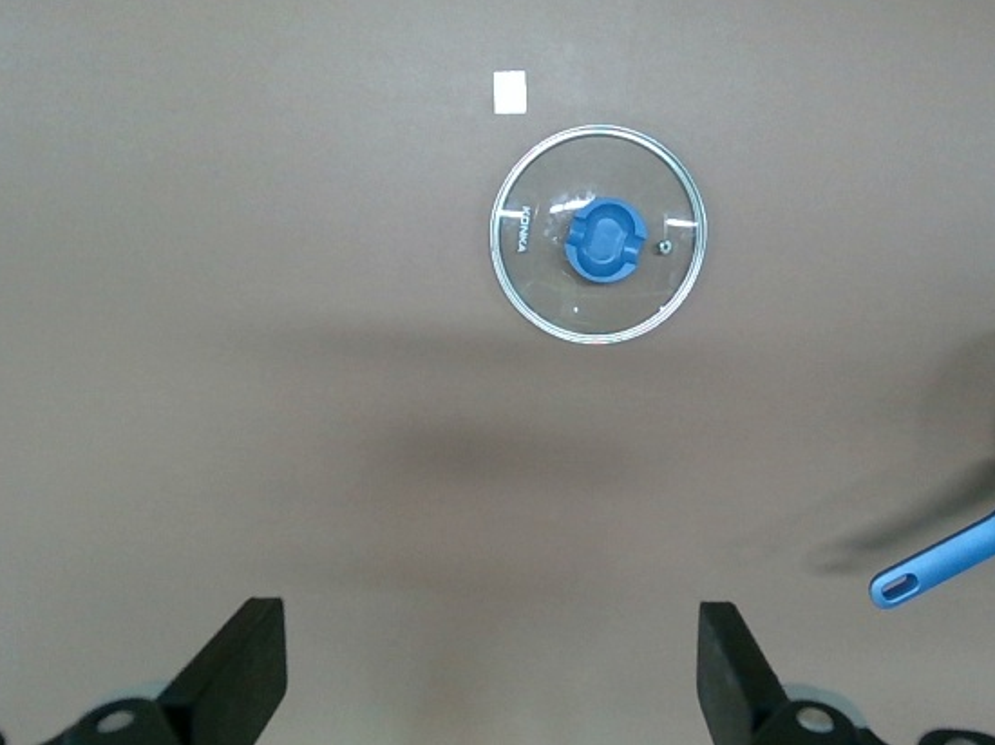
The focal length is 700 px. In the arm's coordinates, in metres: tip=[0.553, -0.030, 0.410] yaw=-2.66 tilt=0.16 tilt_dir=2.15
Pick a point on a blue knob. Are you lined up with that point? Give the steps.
Blue knob: pixel (608, 228)
Where the gripper would land: (517, 300)
Offset right in the picture ~ 0.069 m
Offset up in the picture ~ 0.059 m
Picture right, in the arm's axes = (cos(yaw), sin(yaw)) = (cos(-2.66), sin(-2.66)) = (-0.886, -0.463)
Picture up, in the arm's axes = (-sin(yaw), cos(yaw)) = (0.463, -0.886)
Move = offset right * picture right + offset up * picture up = 0.069 * (-0.886, -0.463) + 0.059 * (0.463, -0.886) = (-0.034, -0.084) m
New position = tip + move = (0.553, -0.030) + (-0.034, -0.084) = (0.519, -0.114) m
Distance to move = sqrt((-0.034)**2 + (-0.084)**2) = 0.091 m
Lined up (within 0.02 m)? 0.091 >= 0.02, so no
